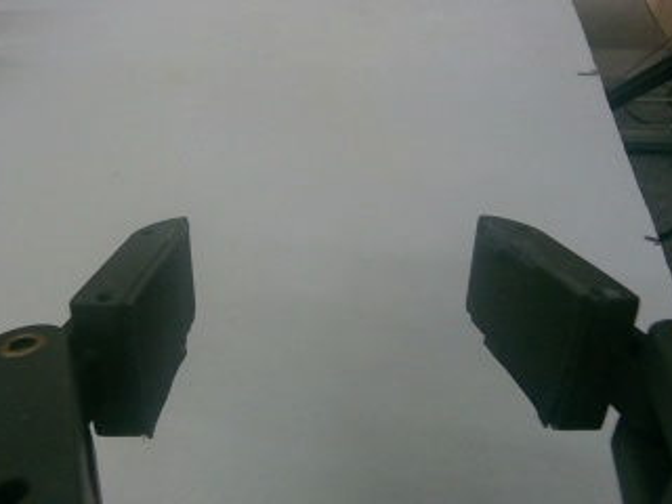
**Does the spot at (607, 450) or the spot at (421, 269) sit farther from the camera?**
The spot at (421, 269).

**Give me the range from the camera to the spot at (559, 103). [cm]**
25.0 cm.

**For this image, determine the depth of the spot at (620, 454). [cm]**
7.2 cm.

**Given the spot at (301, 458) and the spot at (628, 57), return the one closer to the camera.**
The spot at (301, 458).

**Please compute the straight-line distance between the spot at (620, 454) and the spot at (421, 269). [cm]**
11.4 cm.

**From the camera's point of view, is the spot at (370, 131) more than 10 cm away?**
Yes.

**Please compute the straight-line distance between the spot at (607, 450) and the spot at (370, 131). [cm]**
17.2 cm.

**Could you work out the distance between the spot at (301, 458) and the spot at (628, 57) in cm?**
170.1 cm.

